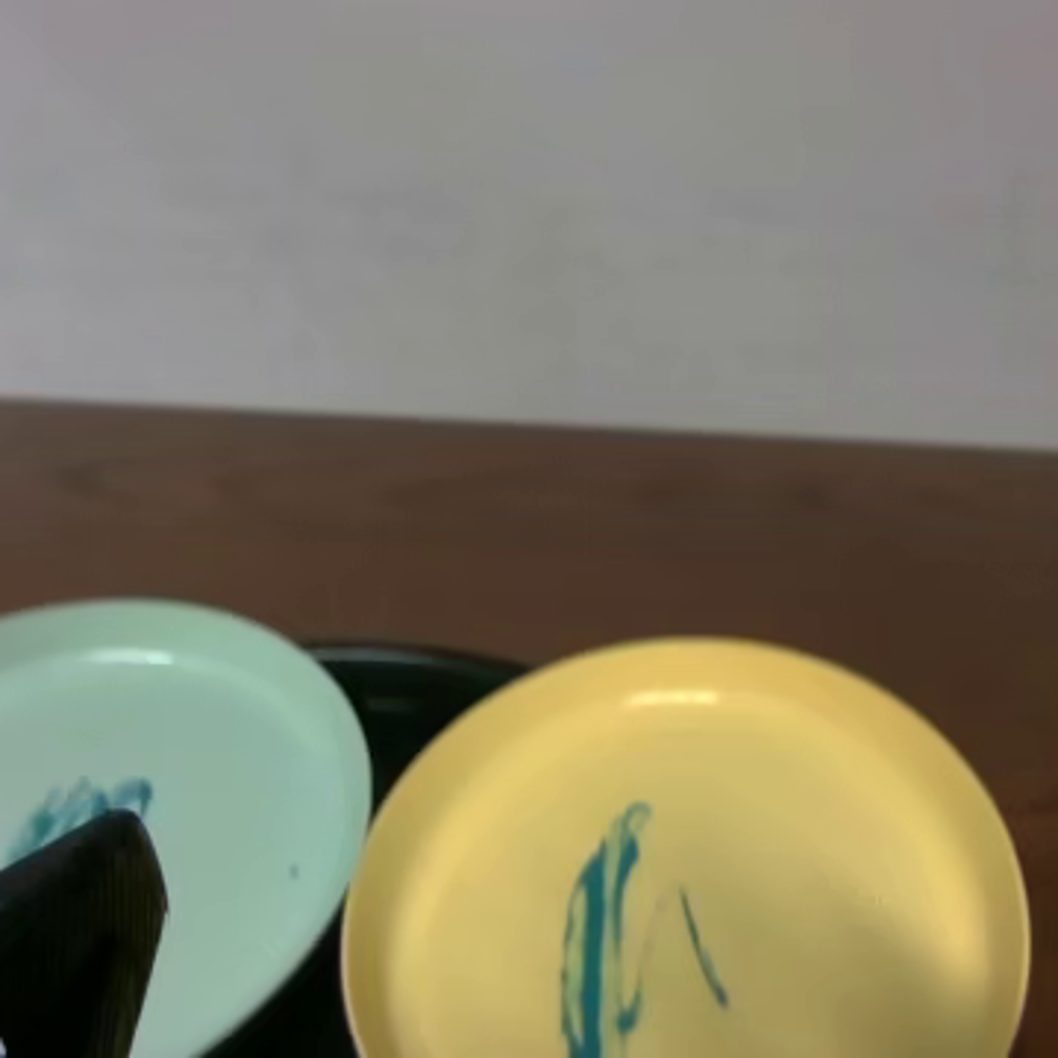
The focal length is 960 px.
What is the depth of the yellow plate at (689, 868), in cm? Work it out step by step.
Actual size ≈ 17.9 cm
Opposite edges: (365, 849), (1009, 849)
Size in pixels = 1009 - 365 = 644 px
Distance = focal length · actual size / size in pixels = 960 · 17.9 / 644 = 26.7 cm
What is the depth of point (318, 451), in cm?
57.9
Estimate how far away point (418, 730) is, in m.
0.350
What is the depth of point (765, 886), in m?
0.275
